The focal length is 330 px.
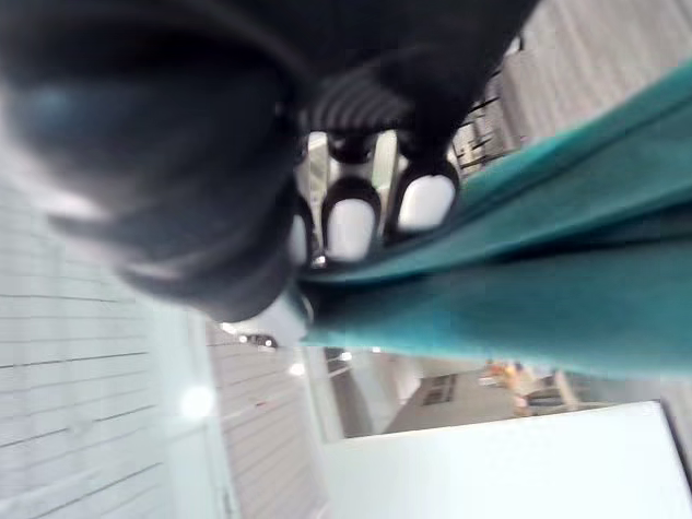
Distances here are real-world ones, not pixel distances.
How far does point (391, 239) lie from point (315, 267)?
28 mm

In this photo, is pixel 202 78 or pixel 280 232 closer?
pixel 202 78

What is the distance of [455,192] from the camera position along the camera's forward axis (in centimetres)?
9.2

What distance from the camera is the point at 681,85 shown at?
0.068m

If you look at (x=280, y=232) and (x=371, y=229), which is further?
(x=371, y=229)

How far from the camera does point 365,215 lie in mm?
99

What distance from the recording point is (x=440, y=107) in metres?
0.071

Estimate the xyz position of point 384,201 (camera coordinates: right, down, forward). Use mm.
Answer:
(15, -23, 131)

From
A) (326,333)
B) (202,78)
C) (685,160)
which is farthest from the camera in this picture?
(326,333)

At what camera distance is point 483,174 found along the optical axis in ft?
0.356

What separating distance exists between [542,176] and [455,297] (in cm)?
3.9

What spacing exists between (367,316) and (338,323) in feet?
0.042

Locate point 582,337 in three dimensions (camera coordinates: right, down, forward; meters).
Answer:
(0.055, 0.018, 0.078)

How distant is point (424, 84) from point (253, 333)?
9.0 cm

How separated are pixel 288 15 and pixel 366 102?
23mm

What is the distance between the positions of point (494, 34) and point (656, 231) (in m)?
0.056

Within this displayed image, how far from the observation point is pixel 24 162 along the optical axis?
1.60 inches

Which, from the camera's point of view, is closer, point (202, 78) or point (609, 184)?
point (202, 78)

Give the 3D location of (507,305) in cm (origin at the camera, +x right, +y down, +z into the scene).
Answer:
(4.2, 1.2, 8.8)

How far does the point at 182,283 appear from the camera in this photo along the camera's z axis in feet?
0.209

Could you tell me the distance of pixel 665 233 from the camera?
0.074m

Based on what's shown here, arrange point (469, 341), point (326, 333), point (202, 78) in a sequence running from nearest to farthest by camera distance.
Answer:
point (202, 78), point (469, 341), point (326, 333)

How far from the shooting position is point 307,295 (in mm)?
121
